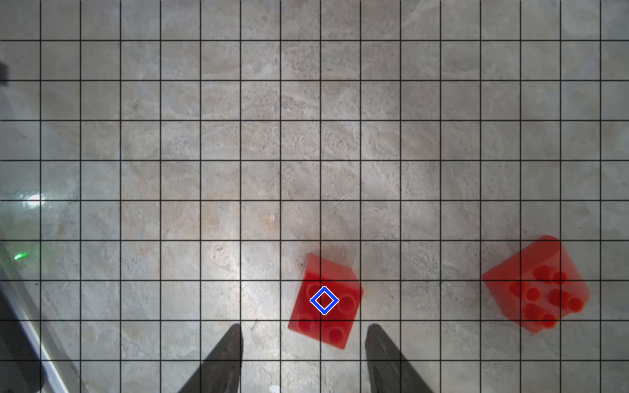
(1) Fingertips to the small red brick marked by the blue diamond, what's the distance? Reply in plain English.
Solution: Around 2.5 cm to the small red brick marked by the blue diamond.
